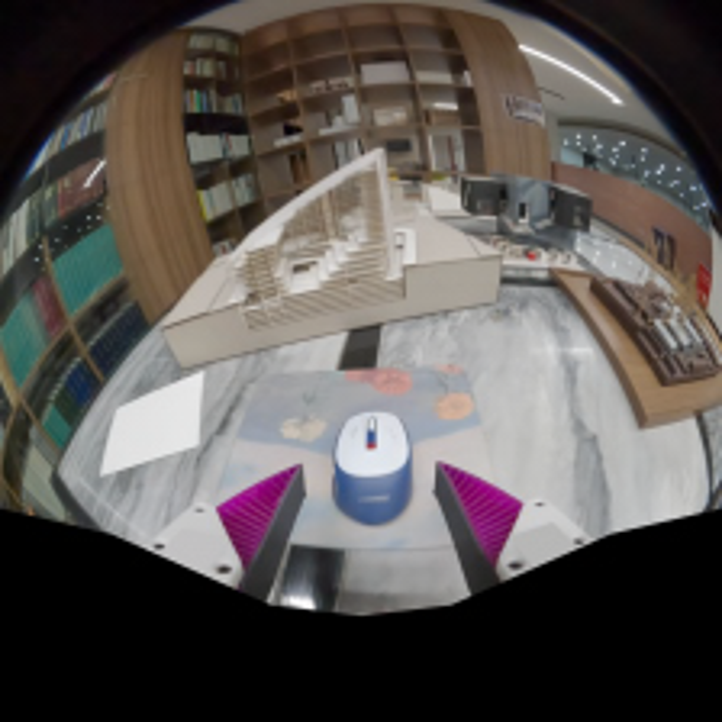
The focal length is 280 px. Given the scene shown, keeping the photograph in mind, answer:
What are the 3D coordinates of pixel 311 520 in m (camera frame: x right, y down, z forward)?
(-0.043, 0.135, 0.208)

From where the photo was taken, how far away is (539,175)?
5.960 ft

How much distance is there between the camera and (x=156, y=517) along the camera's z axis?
0.662 feet

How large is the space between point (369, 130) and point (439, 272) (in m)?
2.59

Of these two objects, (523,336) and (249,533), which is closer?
(249,533)

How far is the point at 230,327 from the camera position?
380mm

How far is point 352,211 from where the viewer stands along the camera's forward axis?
1.419ft

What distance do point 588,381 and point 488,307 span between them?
8.26 inches

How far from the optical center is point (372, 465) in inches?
8.00

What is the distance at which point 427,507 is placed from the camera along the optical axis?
0.20 metres

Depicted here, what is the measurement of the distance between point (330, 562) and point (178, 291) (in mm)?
1739

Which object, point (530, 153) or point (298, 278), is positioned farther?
point (530, 153)

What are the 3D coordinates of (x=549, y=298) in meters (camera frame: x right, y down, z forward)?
(0.355, -0.117, 0.437)

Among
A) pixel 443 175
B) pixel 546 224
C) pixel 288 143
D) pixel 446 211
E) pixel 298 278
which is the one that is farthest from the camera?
pixel 443 175

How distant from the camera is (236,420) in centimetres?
30.7

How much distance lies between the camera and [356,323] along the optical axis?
0.41m

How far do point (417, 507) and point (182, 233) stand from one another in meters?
1.90

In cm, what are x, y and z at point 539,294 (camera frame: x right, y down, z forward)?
(33.9, -12.4, 44.8)

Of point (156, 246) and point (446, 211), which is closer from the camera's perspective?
point (446, 211)

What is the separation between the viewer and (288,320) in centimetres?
39.3

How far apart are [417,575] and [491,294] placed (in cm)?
41.0

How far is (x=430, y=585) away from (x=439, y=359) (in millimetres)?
259

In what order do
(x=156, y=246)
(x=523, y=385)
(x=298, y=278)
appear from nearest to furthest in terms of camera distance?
(x=523, y=385)
(x=298, y=278)
(x=156, y=246)
